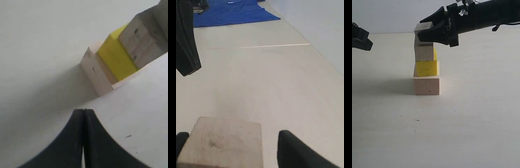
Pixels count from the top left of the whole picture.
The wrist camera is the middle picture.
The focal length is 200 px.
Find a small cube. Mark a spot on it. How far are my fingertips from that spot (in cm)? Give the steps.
Where the fingertips would meet: at (234, 146), depth ≈ 12.0 cm
Small cube: at (224, 147), depth ≈ 9.8 cm
Forward = object depth - fingertip depth = 9.8 - 12.0 = -2.2 cm
Right of the fingertips ≈ -0.5 cm
Down from the fingertips ≈ -0.6 cm
Distance = √(forward² + right² + down²) = √((-2.2)² + (-0.5)² + (-0.6)²) = 2.3 cm
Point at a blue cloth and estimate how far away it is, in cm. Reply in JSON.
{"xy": [232, 12], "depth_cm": 113.7}
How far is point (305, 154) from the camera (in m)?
0.088
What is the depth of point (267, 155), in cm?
37.1
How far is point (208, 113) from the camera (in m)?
0.468
